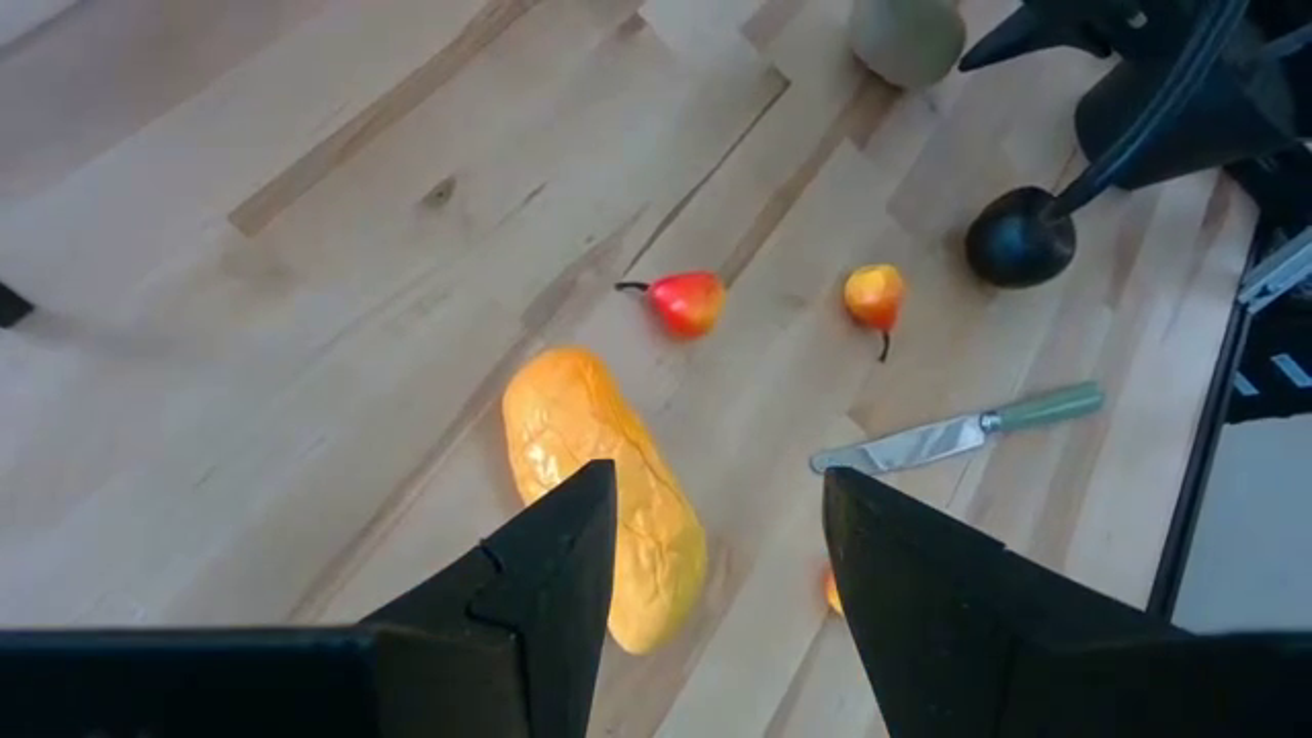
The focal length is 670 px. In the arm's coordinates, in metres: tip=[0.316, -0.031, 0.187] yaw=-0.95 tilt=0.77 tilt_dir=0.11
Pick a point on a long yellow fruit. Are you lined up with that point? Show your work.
Long yellow fruit: at (570, 419)
Going straight down, the gripper lands at: (495, 546)
Error right in the image ~ 0.013 m
Error up in the image ~ 0.042 m
Image right, in the arm's axes = (cos(yaw), sin(yaw)) = (cos(-0.95), sin(-0.95)) = (0.582, -0.813)
Image up, in the arm's axes = (-sin(yaw), cos(yaw)) = (0.813, 0.582)
Move = error right * image right + error up * image up = 0.013 * (0.582, -0.813) + 0.042 * (0.813, 0.582) = (0.042, 0.014) m
Goal = tip + move = (0.316, -0.031) + (0.042, 0.014) = (0.358, -0.017) m
Length of the move = sqrt(0.042**2 + 0.014**2) = 0.044 m
Lined up (within 0.02 m)? 0.044 >= 0.02, so no
